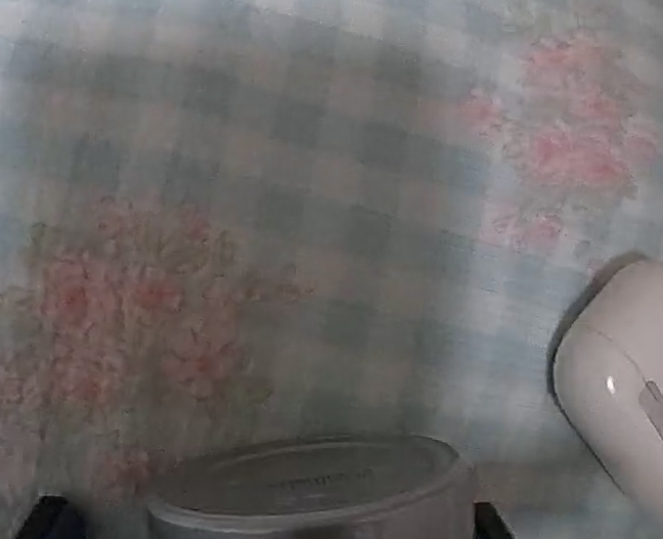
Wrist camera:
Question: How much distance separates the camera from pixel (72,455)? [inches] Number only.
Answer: 4.1

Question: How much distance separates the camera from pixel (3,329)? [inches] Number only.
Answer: 4.1

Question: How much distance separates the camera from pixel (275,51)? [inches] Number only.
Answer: 4.9

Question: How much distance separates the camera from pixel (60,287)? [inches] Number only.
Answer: 4.2

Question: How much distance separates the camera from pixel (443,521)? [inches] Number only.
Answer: 3.3

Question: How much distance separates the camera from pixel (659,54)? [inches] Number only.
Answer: 5.8

